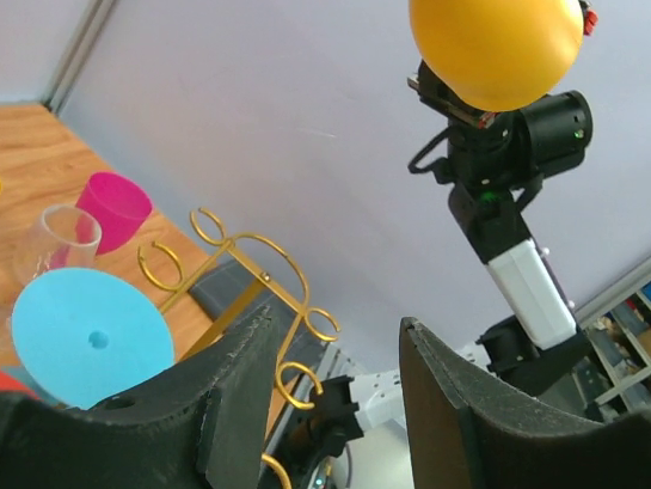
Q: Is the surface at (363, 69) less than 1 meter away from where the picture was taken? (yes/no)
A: yes
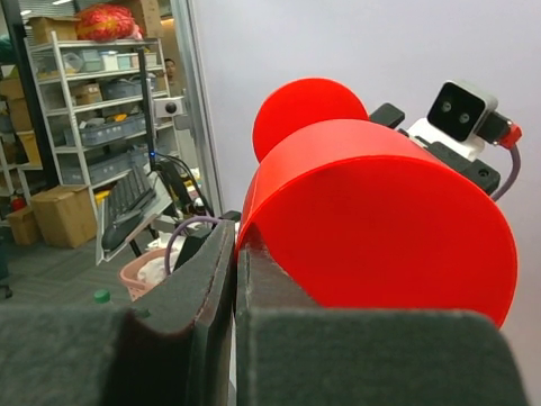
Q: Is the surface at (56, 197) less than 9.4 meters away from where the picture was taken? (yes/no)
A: yes
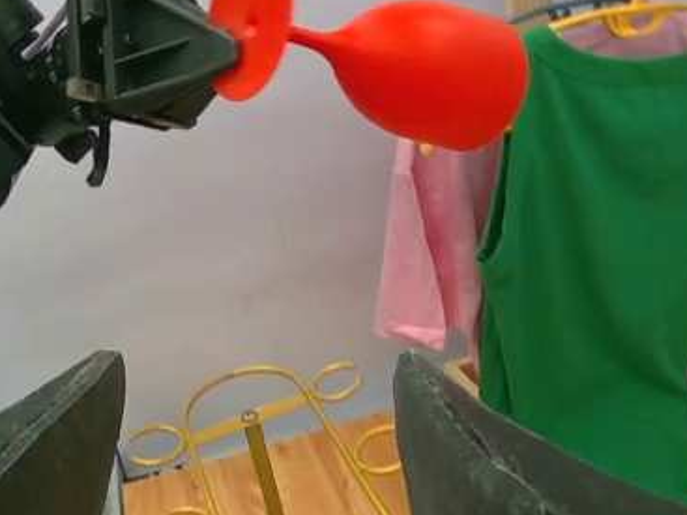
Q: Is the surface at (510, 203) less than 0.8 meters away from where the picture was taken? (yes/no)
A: yes
